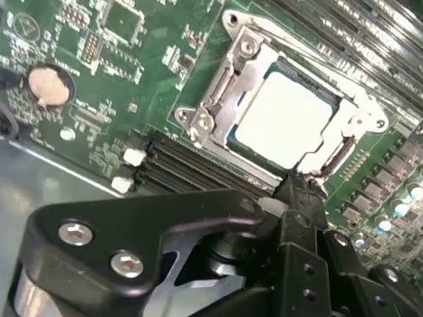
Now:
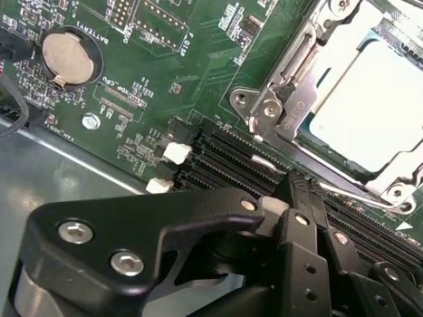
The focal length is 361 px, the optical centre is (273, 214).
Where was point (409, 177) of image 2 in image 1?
[318, 172]
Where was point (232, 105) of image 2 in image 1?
[177, 120]
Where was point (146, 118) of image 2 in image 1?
[111, 131]
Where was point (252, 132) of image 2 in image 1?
[193, 140]
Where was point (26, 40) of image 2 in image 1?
[16, 73]
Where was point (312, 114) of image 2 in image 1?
[237, 126]
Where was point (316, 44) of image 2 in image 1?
[234, 74]
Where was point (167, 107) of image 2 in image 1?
[127, 122]
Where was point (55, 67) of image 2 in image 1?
[39, 93]
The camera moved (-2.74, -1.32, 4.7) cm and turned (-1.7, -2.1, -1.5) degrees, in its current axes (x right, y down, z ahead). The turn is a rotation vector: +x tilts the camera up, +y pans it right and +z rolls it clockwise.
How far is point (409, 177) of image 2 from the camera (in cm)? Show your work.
Match in image 1: (318, 172)
Lens distortion: small
Without the rotation = (318, 172) rotated by (1.7, 2.1, 1.5) degrees = (333, 162)
Shift in x = 333 - 409 = -76 px
Pixels from centre = 333 - 273 = 60 px
Depth = (focal length * move right - pixels from centre * move ahead) / shift = (361 * (-2.74) - 60 * 4.7) / (-76) = (-989.14 - 282) / (-76) = -1271.14 / (-76) = 16.7 cm
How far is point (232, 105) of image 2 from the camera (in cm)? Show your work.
Match in image 1: (177, 120)
Lens distortion: small
Without the rotation = (177, 120) rotated by (1.7, 2.1, 1.5) degrees = (193, 107)
Shift in x = 193 - 232 = -39 px
Pixels from centre = 193 - 273 = -80 px
Depth = (focal length * move right - pixels from centre * move ahead) / shift = (361 * (-2.74) - (-80) * 4.7) / (-39) = (-989.14 - (-376)) / (-39) = -613.14 / (-39) = 15.7 cm
